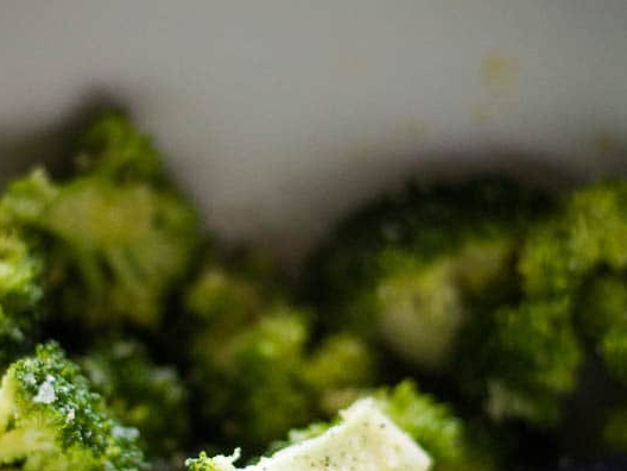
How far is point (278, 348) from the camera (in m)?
0.49
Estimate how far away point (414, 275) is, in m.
0.49
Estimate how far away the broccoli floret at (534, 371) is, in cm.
48.3
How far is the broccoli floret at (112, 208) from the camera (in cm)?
48.1
